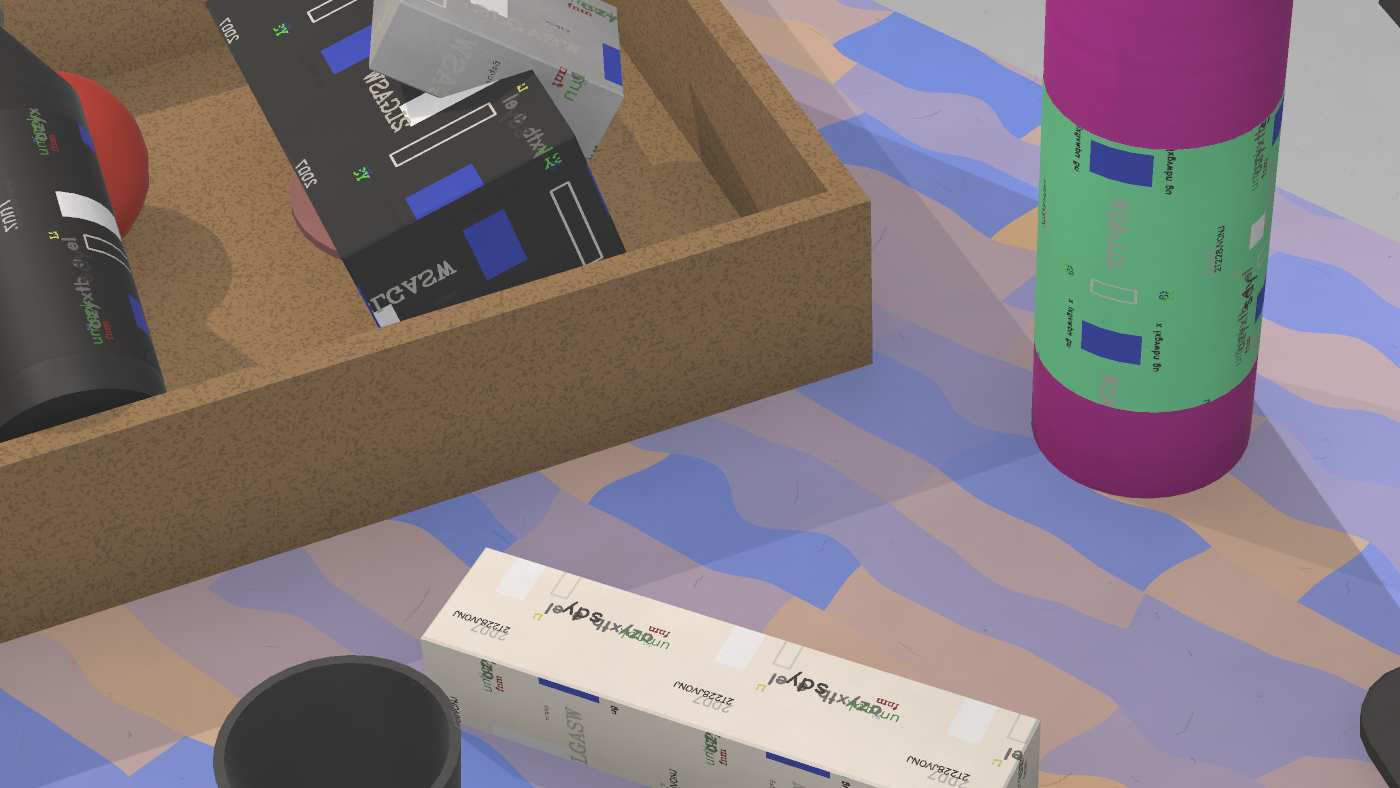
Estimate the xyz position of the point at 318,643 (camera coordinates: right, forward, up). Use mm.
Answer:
(-126, 1031, -82)

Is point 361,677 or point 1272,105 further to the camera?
point 1272,105

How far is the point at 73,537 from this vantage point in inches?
40.20

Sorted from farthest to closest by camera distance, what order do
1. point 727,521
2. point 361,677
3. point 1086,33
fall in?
point 727,521 → point 1086,33 → point 361,677

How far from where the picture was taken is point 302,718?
2.897 ft

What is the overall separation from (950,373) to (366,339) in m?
0.217

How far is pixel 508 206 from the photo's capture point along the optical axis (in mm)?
1088

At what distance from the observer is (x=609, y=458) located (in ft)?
3.575

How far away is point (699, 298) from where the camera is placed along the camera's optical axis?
1066 mm

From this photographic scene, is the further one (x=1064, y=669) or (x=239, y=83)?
(x=239, y=83)

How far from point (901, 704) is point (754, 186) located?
0.879 ft

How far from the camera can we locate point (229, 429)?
1.019 m

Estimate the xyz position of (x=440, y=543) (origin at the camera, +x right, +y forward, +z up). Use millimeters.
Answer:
(-88, 1062, -51)

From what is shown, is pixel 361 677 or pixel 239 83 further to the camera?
pixel 239 83

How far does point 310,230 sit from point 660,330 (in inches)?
7.02

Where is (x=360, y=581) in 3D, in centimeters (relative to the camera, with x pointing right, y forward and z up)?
(-11.4, 105.1, -6.3)

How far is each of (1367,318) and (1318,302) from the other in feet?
0.062

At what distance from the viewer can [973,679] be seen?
1.005 metres

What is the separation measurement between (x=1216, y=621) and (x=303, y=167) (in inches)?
14.08

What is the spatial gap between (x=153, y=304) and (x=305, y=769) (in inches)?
12.32

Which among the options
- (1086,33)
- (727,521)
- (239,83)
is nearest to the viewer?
(1086,33)

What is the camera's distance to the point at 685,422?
3.611ft

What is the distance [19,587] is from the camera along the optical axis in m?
1.025
